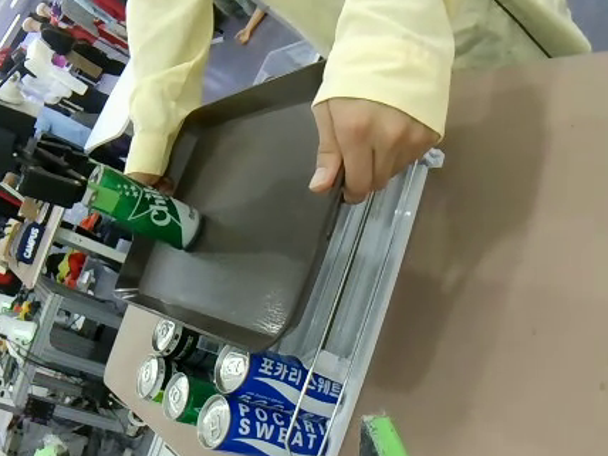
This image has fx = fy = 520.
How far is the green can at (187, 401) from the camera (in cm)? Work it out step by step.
True size: about 4.8 cm
Edge pixels: (181, 421), (195, 378)
Apparent size = sqrt((195 - 181)^2 + (421 - 378)^2) = 45 px
Distance from the camera = focal length * true size / apparent size = 520 * 4.8 / 45 = 55.5 cm
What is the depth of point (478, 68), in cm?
56.3
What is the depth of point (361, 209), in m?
0.61
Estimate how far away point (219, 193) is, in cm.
62.1
